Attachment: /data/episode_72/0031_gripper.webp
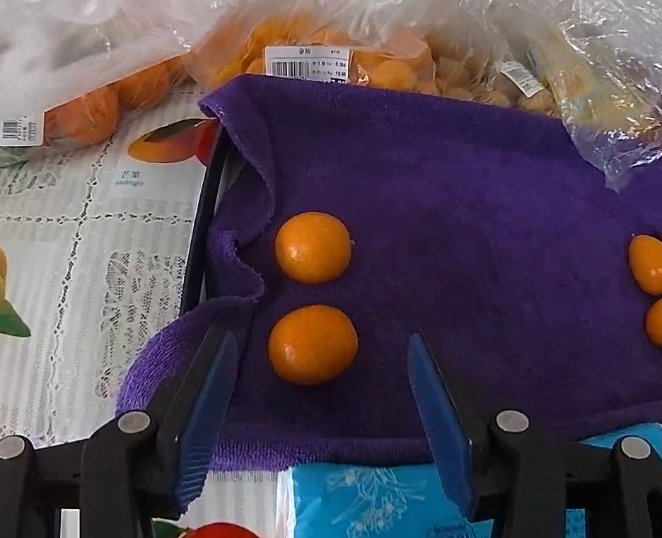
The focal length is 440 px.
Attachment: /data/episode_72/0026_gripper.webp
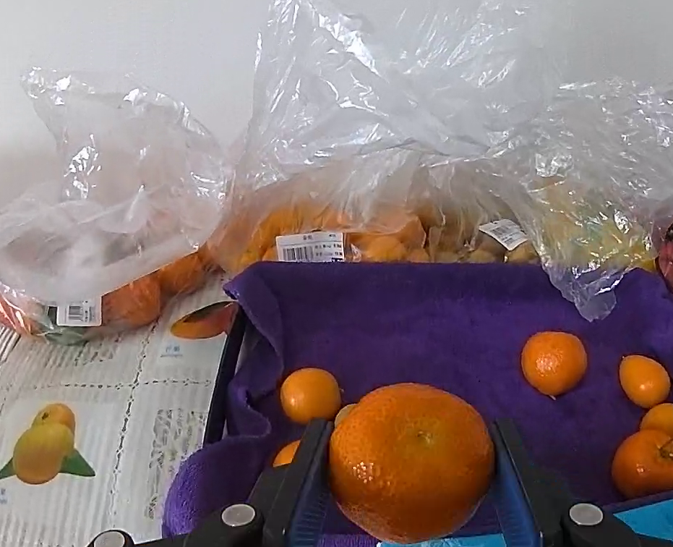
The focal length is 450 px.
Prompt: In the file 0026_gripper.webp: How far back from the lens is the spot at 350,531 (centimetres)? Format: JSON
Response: {"answer_cm": 19}

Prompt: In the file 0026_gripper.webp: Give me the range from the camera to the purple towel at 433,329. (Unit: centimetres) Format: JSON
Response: {"answer_cm": 31}

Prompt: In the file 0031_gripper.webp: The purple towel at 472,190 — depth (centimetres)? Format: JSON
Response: {"answer_cm": 26}

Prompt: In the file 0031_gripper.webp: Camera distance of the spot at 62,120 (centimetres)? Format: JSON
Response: {"answer_cm": 21}

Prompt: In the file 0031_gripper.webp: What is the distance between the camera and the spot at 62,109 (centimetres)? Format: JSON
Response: {"answer_cm": 21}

